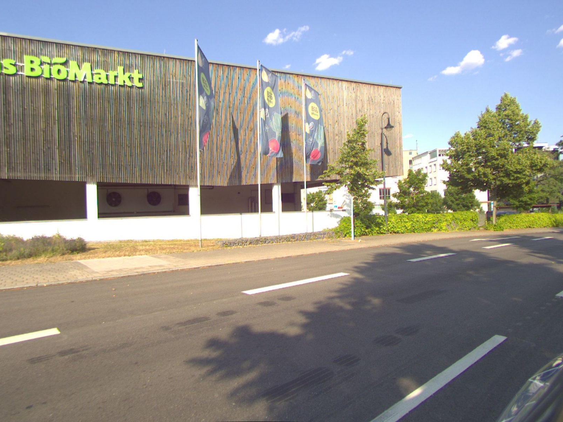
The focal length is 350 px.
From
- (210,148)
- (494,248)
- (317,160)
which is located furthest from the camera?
(317,160)

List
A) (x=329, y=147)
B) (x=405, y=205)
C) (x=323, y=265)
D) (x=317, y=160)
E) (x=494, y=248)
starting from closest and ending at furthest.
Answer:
1. (x=323, y=265)
2. (x=494, y=248)
3. (x=317, y=160)
4. (x=329, y=147)
5. (x=405, y=205)

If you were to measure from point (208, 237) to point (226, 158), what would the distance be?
3.95m

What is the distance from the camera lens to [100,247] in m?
12.5

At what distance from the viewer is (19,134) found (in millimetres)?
13714

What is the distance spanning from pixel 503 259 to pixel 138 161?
14.4 metres

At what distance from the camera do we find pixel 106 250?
11725mm

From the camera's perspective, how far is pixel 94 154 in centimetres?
1492

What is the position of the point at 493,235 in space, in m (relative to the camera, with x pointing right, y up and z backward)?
(11.39, -1.28, -19.65)

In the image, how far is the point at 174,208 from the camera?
21814mm

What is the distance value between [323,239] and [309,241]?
50.8 inches

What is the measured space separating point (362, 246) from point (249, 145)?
7847 millimetres

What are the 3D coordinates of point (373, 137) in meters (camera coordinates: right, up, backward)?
(5.51, 4.30, -21.48)

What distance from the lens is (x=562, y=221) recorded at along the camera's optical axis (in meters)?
29.6

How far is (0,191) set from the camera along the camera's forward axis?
18.5 metres

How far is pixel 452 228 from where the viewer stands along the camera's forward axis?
23683 millimetres

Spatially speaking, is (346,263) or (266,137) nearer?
(346,263)

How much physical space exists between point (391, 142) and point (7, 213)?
2277 centimetres

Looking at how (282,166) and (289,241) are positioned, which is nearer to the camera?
(289,241)

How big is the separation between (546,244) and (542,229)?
1278 centimetres

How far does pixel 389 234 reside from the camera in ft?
64.9

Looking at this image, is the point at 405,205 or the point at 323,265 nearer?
the point at 323,265

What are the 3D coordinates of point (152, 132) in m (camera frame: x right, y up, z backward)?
(-6.05, 3.54, -16.03)
